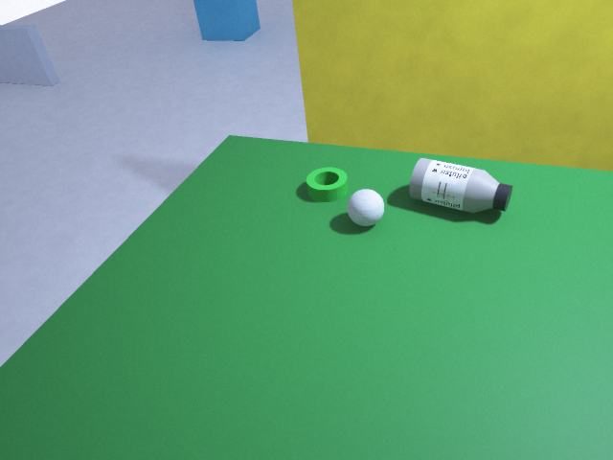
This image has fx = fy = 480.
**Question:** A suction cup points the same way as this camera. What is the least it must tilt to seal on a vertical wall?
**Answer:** 39°

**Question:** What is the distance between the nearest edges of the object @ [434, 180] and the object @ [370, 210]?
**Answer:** 4cm

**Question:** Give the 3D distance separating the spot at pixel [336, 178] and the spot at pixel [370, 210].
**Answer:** 11cm

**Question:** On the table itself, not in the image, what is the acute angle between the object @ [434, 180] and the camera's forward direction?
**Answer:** 54°

